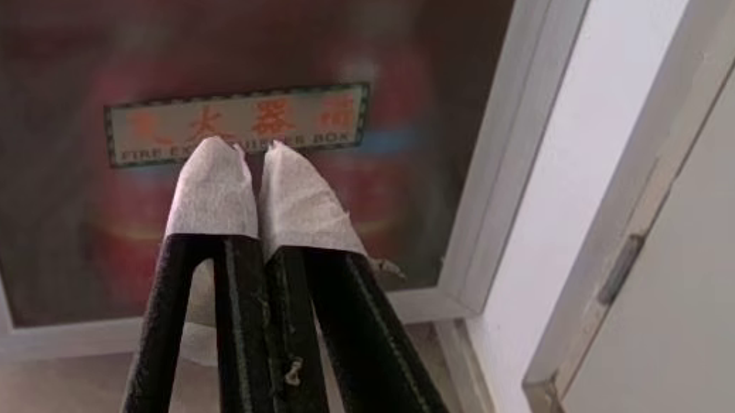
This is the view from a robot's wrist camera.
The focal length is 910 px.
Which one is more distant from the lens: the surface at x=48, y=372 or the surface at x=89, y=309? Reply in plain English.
Of the surface at x=48, y=372 and the surface at x=89, y=309, the one farther from the camera is the surface at x=48, y=372.
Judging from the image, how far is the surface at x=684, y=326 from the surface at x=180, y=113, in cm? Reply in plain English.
The distance from the surface at x=684, y=326 to the surface at x=180, y=113 is 51.9 cm.
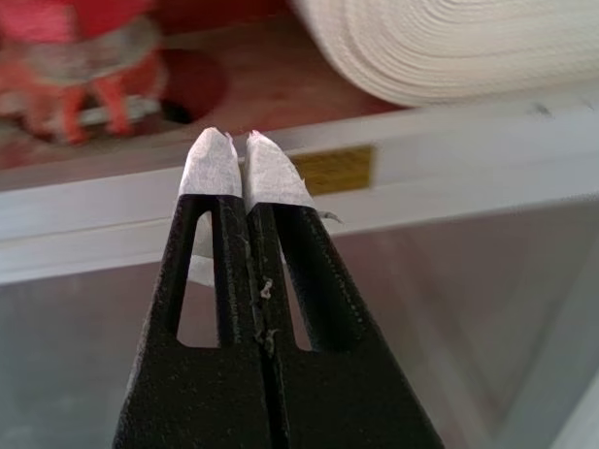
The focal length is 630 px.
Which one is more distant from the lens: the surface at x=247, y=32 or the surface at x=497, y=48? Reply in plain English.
Of the surface at x=247, y=32 and the surface at x=497, y=48, the one farther from the camera is the surface at x=247, y=32.
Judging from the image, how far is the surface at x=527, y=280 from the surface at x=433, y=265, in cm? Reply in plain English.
The distance from the surface at x=527, y=280 to the surface at x=433, y=265 is 8.2 cm.
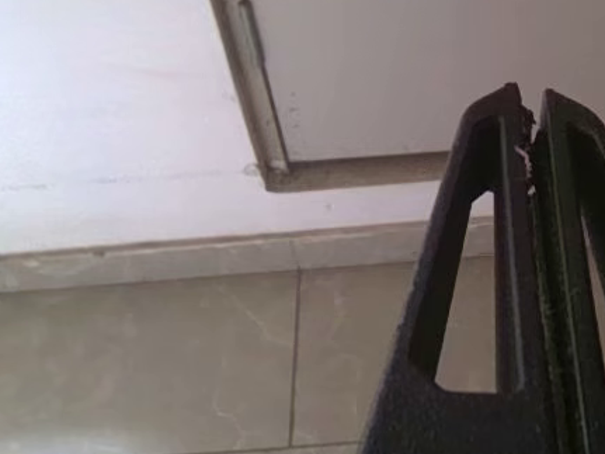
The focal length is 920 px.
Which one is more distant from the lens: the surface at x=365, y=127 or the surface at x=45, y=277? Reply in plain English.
Of the surface at x=365, y=127 and the surface at x=45, y=277, the one farther from the camera is the surface at x=45, y=277.
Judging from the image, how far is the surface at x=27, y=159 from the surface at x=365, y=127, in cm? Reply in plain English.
The distance from the surface at x=27, y=159 to the surface at x=365, y=127 is 47.3 cm.
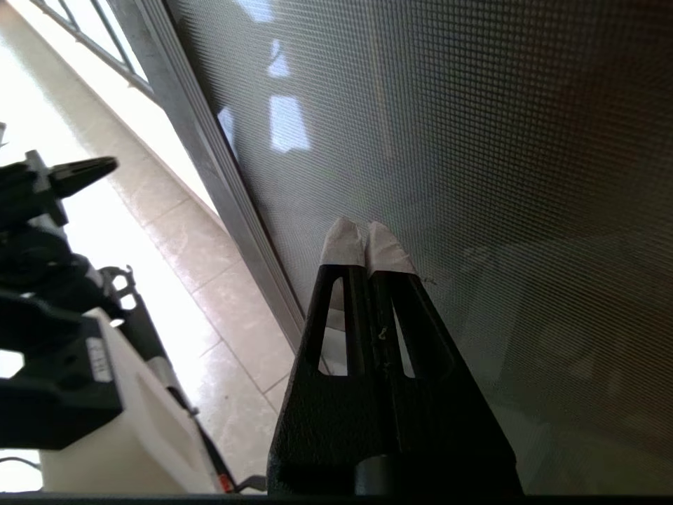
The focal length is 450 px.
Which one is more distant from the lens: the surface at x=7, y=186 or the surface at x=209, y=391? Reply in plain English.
Of the surface at x=7, y=186 and the surface at x=209, y=391, the one farther from the camera is the surface at x=209, y=391.
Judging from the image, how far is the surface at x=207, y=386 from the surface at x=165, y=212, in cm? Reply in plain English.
The distance from the surface at x=207, y=386 to the surface at x=165, y=212 is 113.1 cm.
